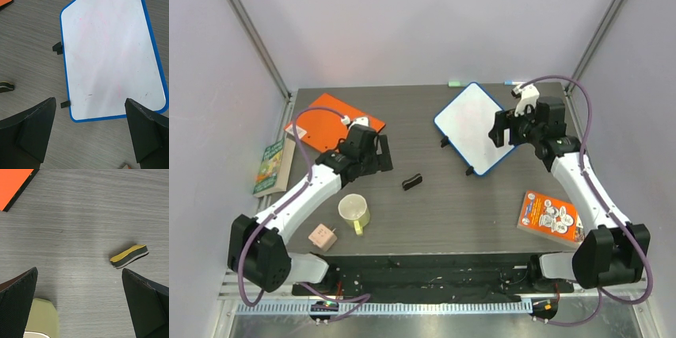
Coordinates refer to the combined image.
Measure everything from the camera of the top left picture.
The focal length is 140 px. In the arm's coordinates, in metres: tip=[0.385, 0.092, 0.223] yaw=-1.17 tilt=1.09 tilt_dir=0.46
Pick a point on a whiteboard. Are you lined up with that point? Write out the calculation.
Whiteboard: pixel (113, 59)
Spot straight below the gripper: (97, 107)
Error right in the image ≈ 0.032 m
Error up in the image ≈ 0.088 m
Image right, in the arm's axes = (cos(yaw), sin(yaw)) = (cos(-1.17), sin(-1.17)) = (0.390, -0.921)
Image up, in the arm's axes = (-sin(yaw), cos(yaw)) = (0.921, 0.390)
Move = error right · image right + error up · image up = 0.032 · (0.390, -0.921) + 0.088 · (0.921, 0.390) = (0.094, 0.005) m
Goal = tip + move = (0.385, 0.092) + (0.094, 0.005) = (0.479, 0.097) m
Length of the move = √(0.094² + 0.005²) = 0.094 m
Lined up (within 0.02 m)? 0.094 ≥ 0.02, so no
